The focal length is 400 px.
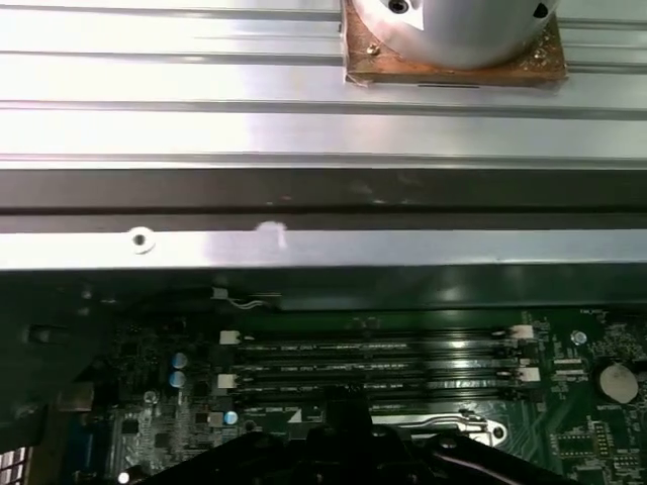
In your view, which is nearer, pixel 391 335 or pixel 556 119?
pixel 391 335

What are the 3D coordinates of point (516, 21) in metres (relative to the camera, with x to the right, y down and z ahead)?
(0.123, -0.142, 0.250)

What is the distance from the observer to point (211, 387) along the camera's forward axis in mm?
202

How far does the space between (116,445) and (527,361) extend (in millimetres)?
207

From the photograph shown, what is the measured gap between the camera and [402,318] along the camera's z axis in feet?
0.710

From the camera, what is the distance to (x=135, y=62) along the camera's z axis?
10.78 inches

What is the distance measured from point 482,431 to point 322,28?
278mm

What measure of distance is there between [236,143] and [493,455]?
0.225 m

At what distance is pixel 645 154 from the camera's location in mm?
271

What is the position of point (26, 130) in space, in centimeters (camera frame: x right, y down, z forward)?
(-19.3, -7.6, 26.0)

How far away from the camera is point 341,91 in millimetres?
274

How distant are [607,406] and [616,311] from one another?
5.2 centimetres

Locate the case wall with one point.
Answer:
(304, 248)

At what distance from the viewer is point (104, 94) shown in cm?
26.8

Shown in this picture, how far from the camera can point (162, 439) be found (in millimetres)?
196

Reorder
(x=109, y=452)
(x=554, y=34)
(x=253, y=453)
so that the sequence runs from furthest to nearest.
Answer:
1. (x=554, y=34)
2. (x=109, y=452)
3. (x=253, y=453)

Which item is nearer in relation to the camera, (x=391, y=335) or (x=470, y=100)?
(x=391, y=335)

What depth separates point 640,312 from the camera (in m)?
0.224
